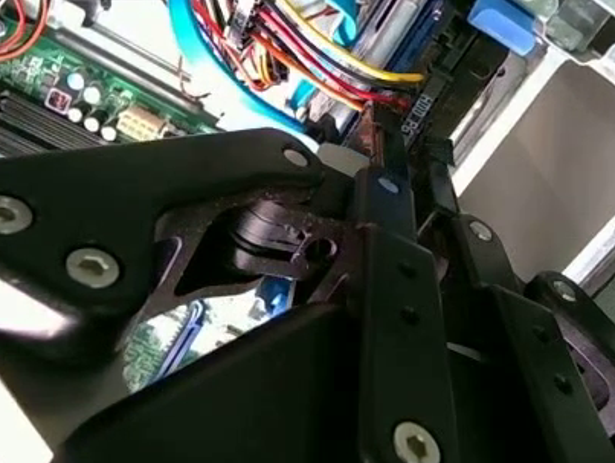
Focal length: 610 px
Point x=127, y=295 is less than 5 cm from camera, true? Reply YES or NO.
NO.
Of point x=557, y=332 and point x=191, y=126, which has the smaller depth?
Point x=557, y=332.
Depth to point x=333, y=453, please. Give it in centimeters.
Approx. 7.0 cm.
How far is point x=75, y=161 from where the picture was taken? Give it in centimeters.
Approx. 8.6 cm.
